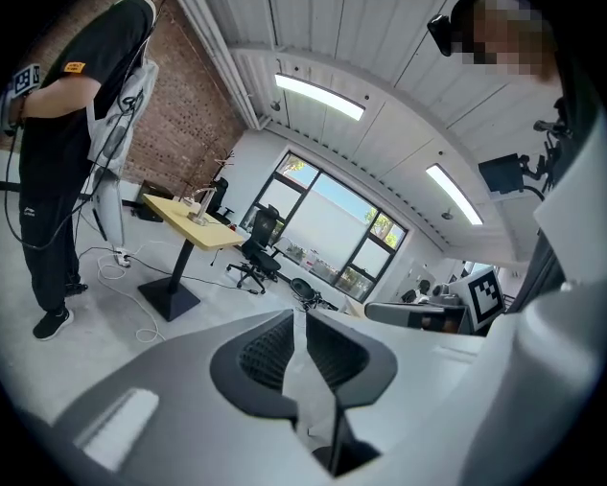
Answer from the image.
point (258, 219) camera range: 1.97 meters
true distance point (283, 167) to point (403, 318): 3.68 meters
3D distance between point (279, 159) and point (335, 196): 1.55 meters
depth reading for point (403, 318): 0.15 meters
camera depth of point (279, 159): 3.04 meters
point (351, 195) range from camera: 3.28 meters
depth reading for point (335, 196): 3.28 meters
camera range to point (283, 167): 3.23 meters
